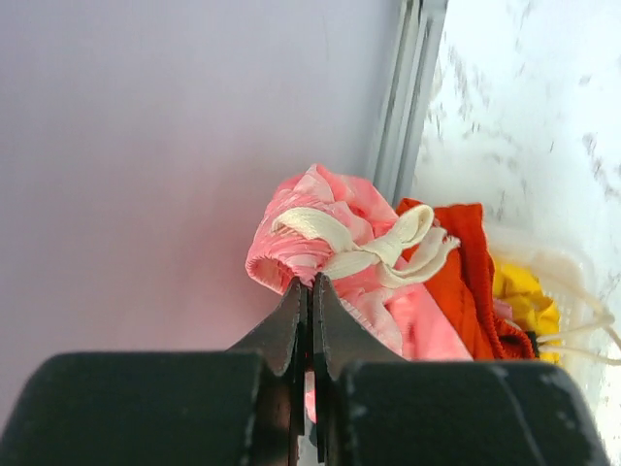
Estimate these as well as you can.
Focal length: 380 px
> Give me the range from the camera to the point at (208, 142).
22.3 centimetres
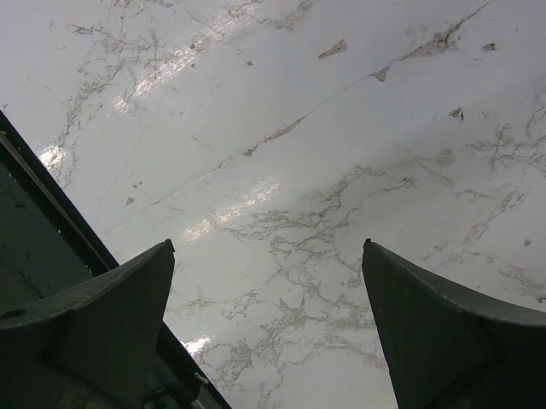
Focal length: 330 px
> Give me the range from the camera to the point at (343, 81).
23.2 centimetres
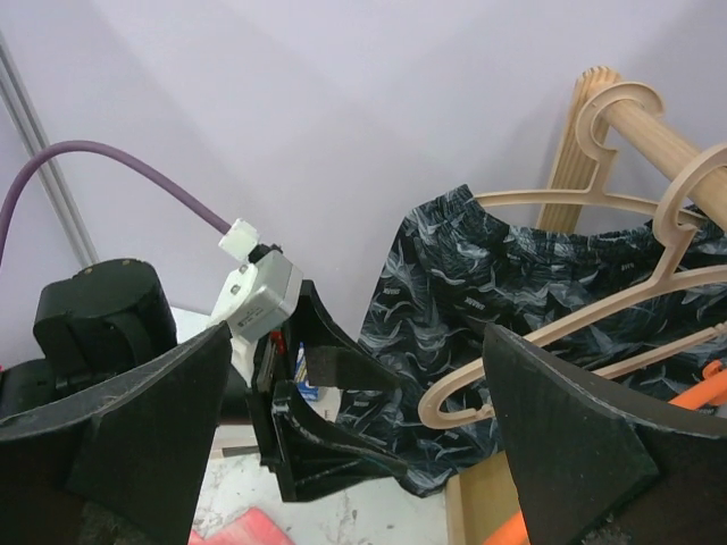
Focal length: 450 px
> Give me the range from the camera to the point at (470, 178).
65.1 centimetres
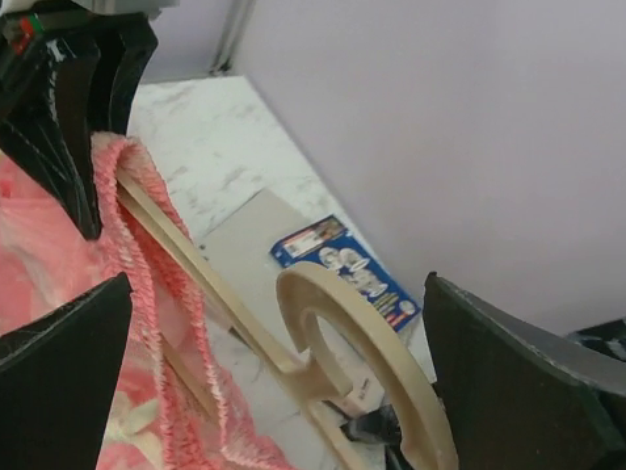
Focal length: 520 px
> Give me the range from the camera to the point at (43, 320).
10.6 centimetres
